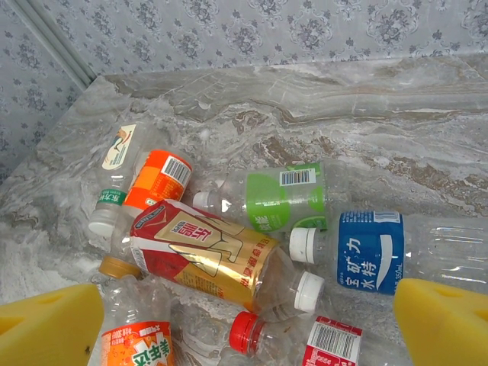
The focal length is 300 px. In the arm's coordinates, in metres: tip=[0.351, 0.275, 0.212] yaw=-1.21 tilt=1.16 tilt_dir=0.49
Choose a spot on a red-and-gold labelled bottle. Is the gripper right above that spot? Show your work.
Red-and-gold labelled bottle: at (206, 255)
Where the gripper would land: (308, 362)
Gap right in the picture ~ -0.071 m
Gap up in the picture ~ 0.080 m
Picture right, in the arm's axes = (cos(yaw), sin(yaw)) = (cos(-1.21), sin(-1.21)) = (0.353, -0.936)
Picture up, in the arm's axes = (-sin(yaw), cos(yaw)) = (0.936, 0.353)
Move = gap right * picture right + gap up * picture up = -0.071 * (0.353, -0.936) + 0.080 * (0.936, 0.353) = (0.050, 0.095) m
Goal = tip + move = (0.351, 0.275) + (0.050, 0.095) = (0.401, 0.370) m
Length of the move = sqrt(0.050**2 + 0.095**2) = 0.107 m
Lined up (within 0.02 m)? 0.107 >= 0.02, so no
